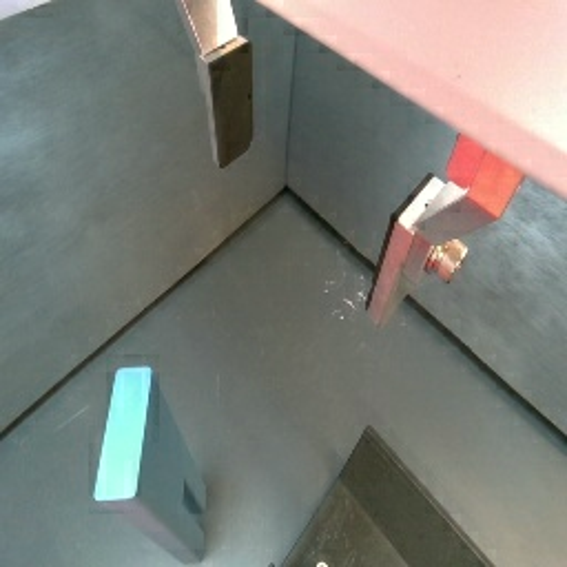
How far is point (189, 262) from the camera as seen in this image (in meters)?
0.363

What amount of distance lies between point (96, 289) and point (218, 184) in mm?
144

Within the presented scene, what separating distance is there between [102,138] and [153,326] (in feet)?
0.450

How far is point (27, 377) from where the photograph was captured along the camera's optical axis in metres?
0.290

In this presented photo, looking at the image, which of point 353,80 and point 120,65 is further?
point 353,80

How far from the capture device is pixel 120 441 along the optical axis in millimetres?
136

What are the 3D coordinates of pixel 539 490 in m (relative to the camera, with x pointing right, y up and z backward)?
(0.205, -0.120, -0.268)

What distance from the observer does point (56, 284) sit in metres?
0.298

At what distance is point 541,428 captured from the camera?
290mm

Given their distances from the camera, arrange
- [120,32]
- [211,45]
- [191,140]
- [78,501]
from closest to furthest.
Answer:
1. [211,45]
2. [78,501]
3. [120,32]
4. [191,140]

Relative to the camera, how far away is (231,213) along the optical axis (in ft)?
1.264

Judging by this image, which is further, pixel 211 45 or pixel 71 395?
pixel 71 395

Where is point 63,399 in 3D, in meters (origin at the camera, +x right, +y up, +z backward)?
(-0.188, -0.075, -0.302)

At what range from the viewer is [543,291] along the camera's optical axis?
28.1 centimetres

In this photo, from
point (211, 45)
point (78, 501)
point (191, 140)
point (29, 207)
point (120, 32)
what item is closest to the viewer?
point (211, 45)

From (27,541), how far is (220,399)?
157 millimetres

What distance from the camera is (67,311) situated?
30.4cm

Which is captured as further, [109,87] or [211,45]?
[109,87]

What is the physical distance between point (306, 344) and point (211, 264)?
122 millimetres

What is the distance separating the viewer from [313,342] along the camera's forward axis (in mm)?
328

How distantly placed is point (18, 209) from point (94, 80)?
10.4cm

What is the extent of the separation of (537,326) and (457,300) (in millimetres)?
62

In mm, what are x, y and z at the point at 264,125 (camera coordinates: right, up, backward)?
(-14, 138, -397)
